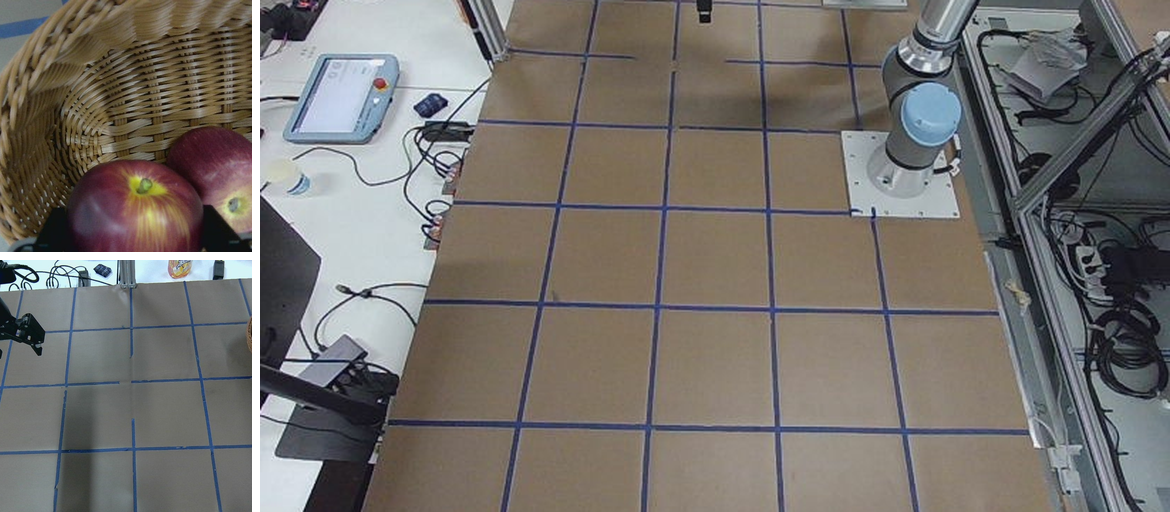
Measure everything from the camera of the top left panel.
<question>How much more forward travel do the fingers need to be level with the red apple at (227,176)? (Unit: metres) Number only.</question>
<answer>0.007</answer>
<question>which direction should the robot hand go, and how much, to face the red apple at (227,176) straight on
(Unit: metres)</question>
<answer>right 0.066, up 0.023</answer>
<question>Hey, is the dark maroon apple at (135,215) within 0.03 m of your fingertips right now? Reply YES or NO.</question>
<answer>NO</answer>
